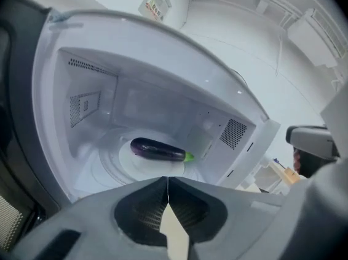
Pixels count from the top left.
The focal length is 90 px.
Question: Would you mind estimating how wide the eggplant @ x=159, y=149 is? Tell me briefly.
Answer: Maybe 4.1 cm.

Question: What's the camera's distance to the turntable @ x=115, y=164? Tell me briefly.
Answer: Roughly 16.8 cm from the viewpoint.

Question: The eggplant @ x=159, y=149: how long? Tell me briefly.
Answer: I'd put the eggplant @ x=159, y=149 at 14.8 cm.

